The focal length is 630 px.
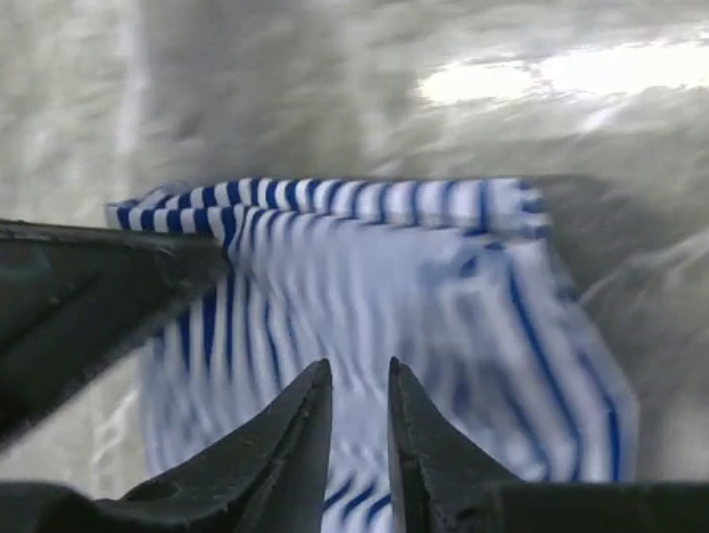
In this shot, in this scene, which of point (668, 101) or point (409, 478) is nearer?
point (409, 478)

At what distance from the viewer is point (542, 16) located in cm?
14.3

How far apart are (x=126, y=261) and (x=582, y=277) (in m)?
0.130

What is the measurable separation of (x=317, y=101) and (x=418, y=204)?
0.052 metres

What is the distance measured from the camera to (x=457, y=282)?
16.0cm

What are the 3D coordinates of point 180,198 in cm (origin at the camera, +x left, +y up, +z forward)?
(6.4, 2.5, 23.3)

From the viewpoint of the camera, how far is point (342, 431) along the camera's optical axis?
0.206 metres

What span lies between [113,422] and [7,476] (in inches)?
10.74

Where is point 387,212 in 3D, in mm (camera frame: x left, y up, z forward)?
(-9, 15, 178)

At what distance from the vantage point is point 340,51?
185 mm

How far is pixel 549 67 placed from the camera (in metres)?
0.144

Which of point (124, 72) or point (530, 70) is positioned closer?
point (530, 70)

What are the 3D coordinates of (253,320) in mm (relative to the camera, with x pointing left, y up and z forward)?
(35, -19, 217)

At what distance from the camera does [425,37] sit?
0.542ft

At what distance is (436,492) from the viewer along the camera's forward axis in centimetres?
7.2

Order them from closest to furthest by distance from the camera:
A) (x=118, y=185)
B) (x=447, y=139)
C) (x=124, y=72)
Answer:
1. (x=447, y=139)
2. (x=124, y=72)
3. (x=118, y=185)

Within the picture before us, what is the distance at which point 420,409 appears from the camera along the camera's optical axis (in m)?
0.108

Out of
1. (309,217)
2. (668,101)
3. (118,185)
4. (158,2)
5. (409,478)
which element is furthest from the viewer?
(118,185)

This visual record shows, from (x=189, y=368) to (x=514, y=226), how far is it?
14.0cm

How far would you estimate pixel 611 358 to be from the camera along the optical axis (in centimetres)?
14.9

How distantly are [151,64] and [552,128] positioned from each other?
0.170 m

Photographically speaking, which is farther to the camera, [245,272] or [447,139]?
[245,272]

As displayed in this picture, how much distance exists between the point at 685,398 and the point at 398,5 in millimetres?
122
